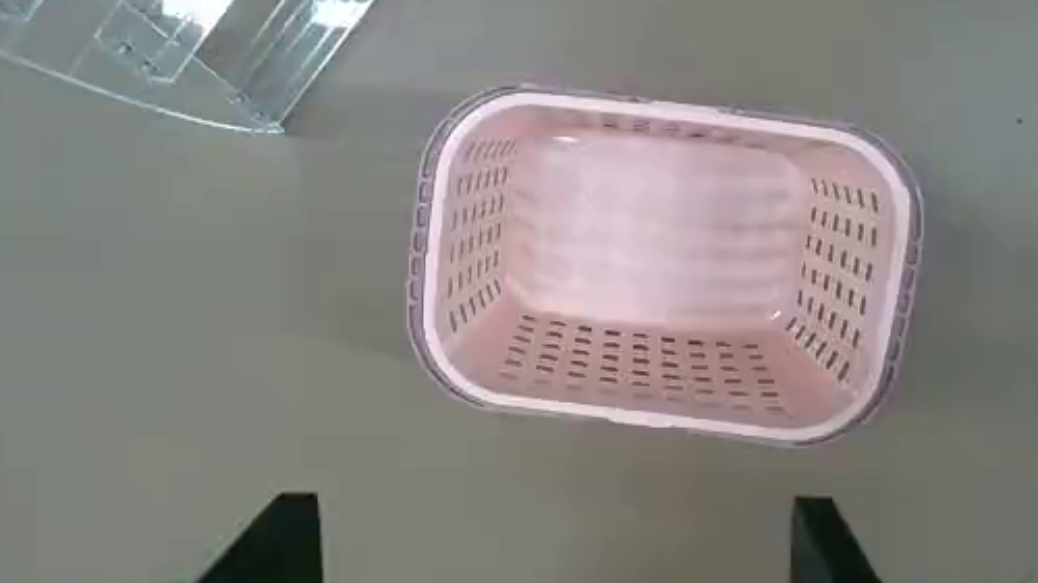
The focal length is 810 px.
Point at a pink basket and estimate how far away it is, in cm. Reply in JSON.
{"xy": [642, 362], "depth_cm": 59.1}
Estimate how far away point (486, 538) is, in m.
0.699
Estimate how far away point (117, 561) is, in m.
0.709
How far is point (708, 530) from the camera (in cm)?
69.3
